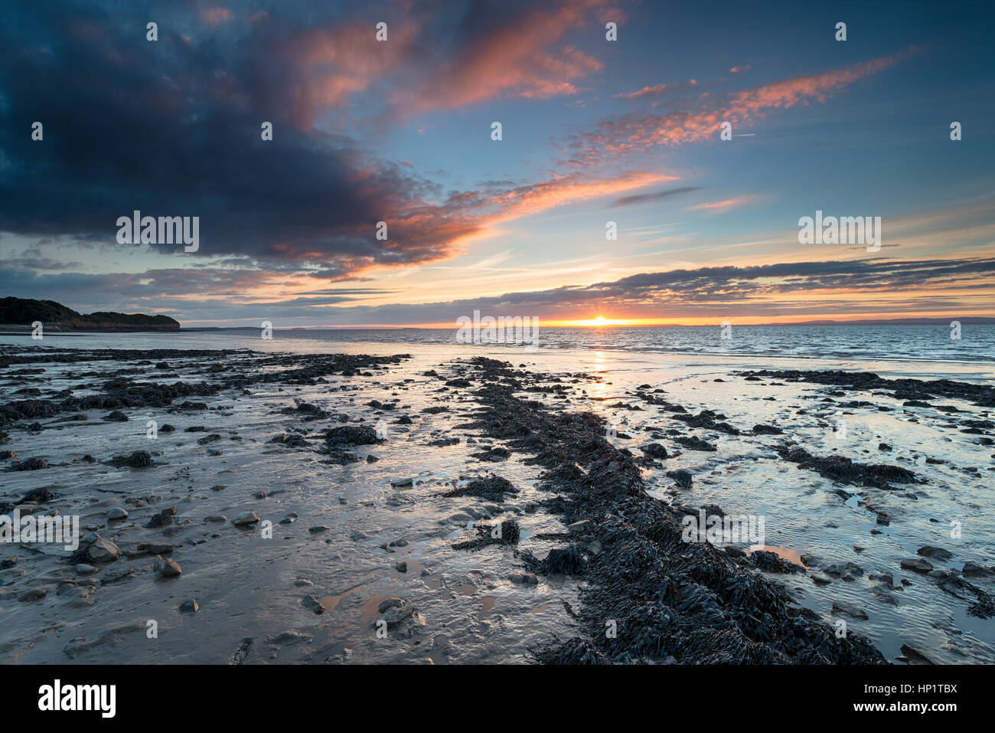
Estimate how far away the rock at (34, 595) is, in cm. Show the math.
Endpoints: (17, 599), (47, 592)
True span ≈ 36.7 cm
Span in pixels = √((47 - 17)² + (599 - 592)²) = 31 px
Focal length ≈ 400 px
Depth = focal length × true span / span in pixels = 400 × 36.7 / 31 = 473.5 cm
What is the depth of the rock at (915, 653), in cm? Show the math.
Endpoints: (902, 644), (933, 664)
True span ≈ 39.6 cm
Span in pixels = √((933 - 902)² + (664 - 644)²) = 37 px
Depth = focal length × true span / span in pixels = 400 × 39.6 / 37 = 428.1 cm
